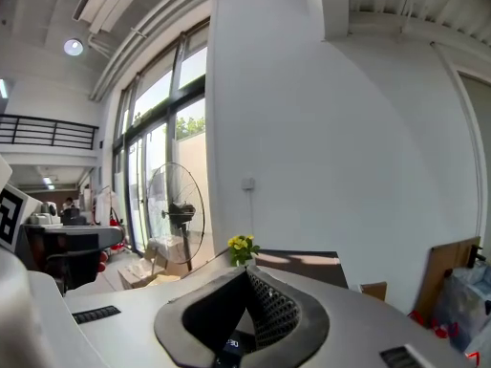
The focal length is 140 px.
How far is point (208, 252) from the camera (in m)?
1.415
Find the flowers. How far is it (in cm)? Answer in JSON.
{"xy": [240, 248], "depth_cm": 50.1}
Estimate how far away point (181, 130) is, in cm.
184.4
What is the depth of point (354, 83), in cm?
70.3
